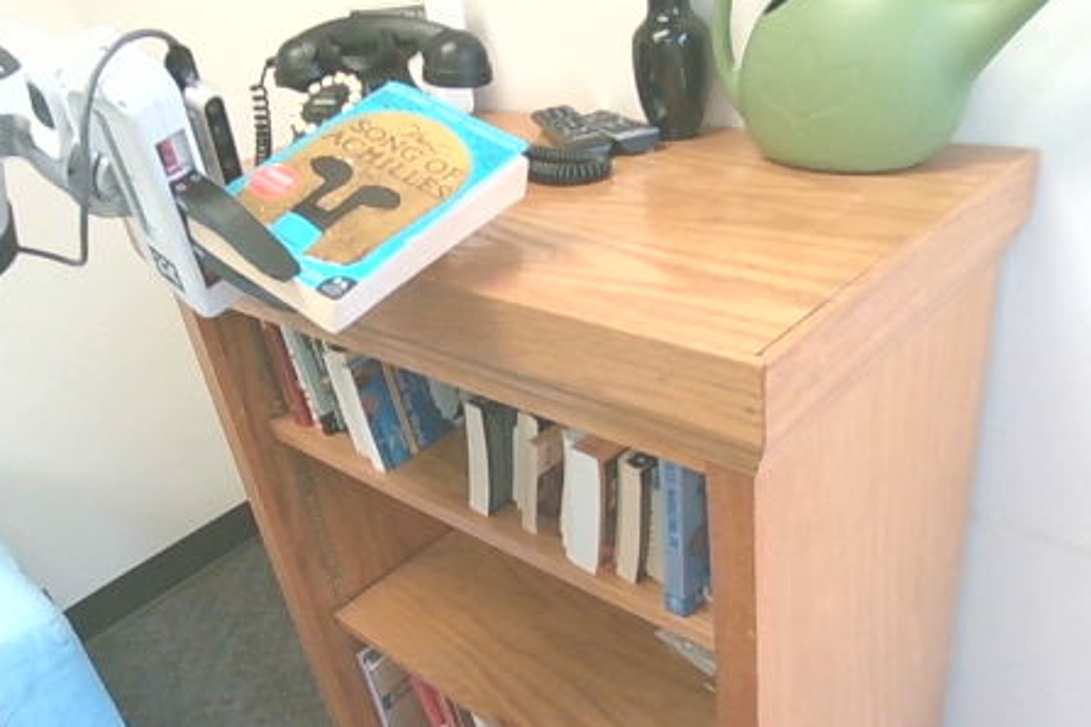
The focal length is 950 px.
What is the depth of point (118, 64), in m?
0.560
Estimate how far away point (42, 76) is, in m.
0.582
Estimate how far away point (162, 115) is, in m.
0.573
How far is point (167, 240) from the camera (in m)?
0.655
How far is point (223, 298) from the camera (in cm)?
70.7
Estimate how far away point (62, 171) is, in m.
0.637
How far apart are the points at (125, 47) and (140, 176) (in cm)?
7.6
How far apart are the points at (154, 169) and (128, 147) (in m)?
0.020
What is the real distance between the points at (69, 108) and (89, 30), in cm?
5.2
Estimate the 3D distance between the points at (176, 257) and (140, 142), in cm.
10.5
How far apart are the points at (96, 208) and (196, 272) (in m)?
0.082
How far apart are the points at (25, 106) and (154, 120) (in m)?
0.136
